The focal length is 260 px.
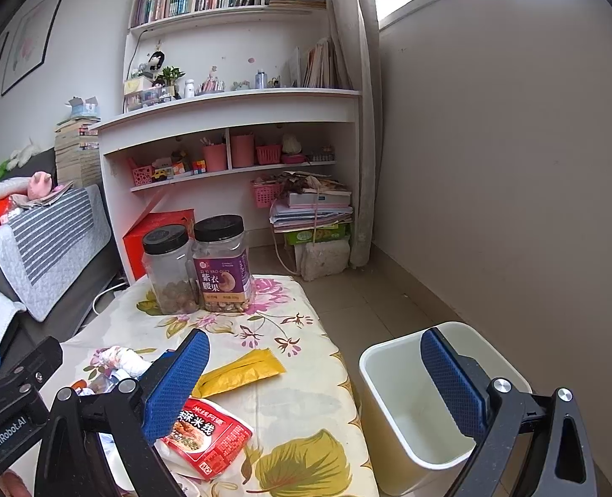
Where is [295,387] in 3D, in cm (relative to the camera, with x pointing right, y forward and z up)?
(-1.6, 31.5, -18.7)

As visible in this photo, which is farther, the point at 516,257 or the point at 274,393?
the point at 516,257

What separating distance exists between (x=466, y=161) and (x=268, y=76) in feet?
3.398

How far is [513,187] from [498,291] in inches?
10.35

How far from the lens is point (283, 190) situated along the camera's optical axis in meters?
1.054

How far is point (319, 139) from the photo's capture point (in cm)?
121.4

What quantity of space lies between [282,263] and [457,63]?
1.039 metres

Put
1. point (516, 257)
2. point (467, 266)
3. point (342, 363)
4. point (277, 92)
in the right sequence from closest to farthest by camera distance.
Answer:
point (342, 363), point (516, 257), point (467, 266), point (277, 92)

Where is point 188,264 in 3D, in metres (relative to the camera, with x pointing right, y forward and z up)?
(-0.217, 0.443, -0.028)

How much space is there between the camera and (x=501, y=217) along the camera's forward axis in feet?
1.625

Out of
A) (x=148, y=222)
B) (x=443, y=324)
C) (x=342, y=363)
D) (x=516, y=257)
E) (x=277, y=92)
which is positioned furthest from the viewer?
(x=148, y=222)

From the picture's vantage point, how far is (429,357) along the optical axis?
0.306 feet

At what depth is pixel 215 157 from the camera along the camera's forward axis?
1.072 metres

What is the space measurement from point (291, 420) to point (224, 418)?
83 mm

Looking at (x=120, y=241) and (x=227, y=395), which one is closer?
(x=227, y=395)

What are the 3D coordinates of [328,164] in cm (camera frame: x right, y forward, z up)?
(10.7, 123.7, 41.5)

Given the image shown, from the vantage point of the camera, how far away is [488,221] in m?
0.538

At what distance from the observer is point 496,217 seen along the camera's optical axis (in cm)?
51.1

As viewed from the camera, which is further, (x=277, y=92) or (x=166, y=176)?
(x=166, y=176)

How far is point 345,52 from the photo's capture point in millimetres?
801

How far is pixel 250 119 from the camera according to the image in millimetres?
808

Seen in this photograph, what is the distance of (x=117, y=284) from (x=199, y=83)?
106.4cm

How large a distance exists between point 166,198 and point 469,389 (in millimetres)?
1407
